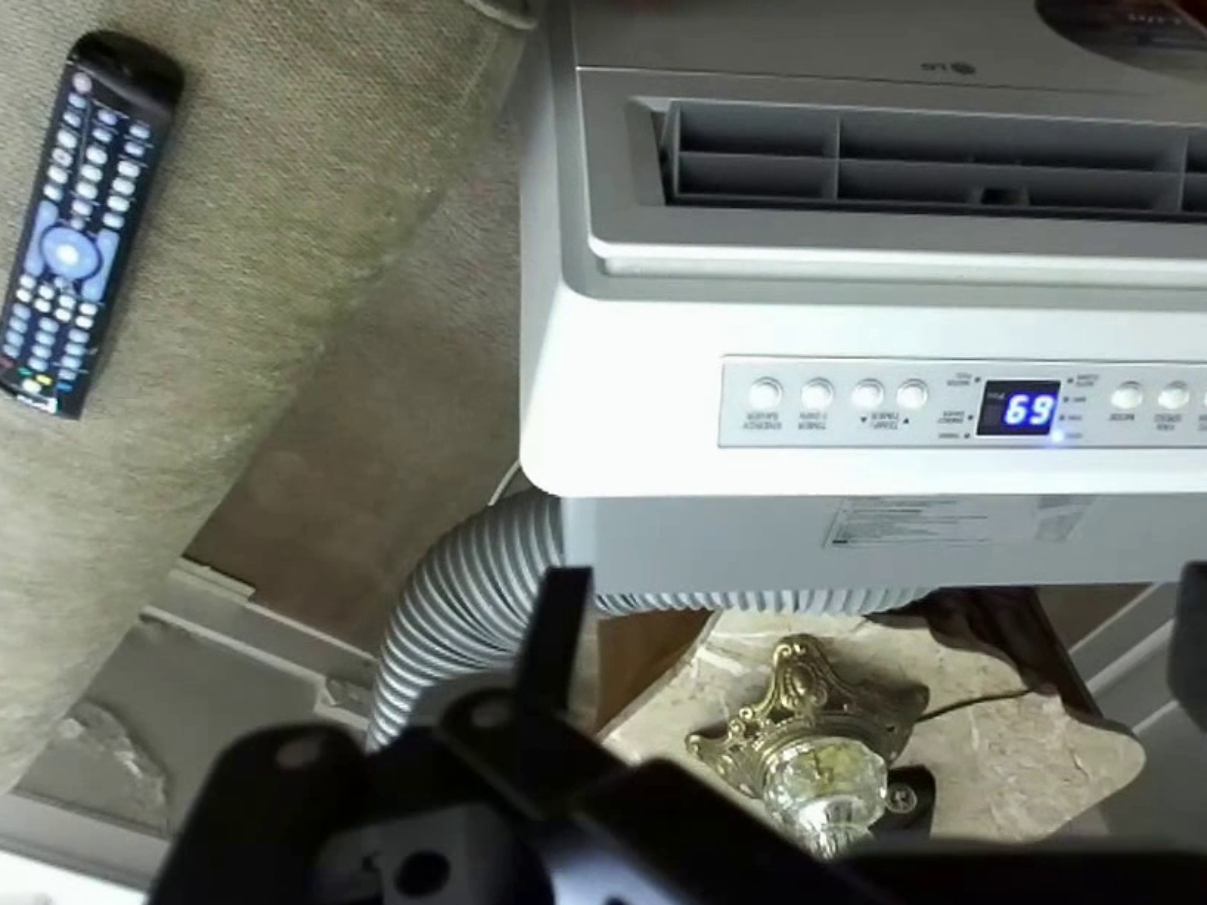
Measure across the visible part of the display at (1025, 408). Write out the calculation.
Real span ≈ 3.9 cm
Opposite edges: (981, 408), (1055, 408)
Apparent span = 1055 − 981 = 74 px
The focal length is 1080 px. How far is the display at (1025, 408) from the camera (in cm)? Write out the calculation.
Depth = focal length × real span / apparent span = 1080 × 3.9 / 74 = 56.9 cm
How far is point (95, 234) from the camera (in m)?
0.537
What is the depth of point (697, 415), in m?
0.527
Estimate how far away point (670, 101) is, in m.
0.579
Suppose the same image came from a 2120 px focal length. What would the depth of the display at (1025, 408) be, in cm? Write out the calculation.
Depth = focal length × real span / apparent span = 2120 × 3.9 / 74 = 111.7 cm
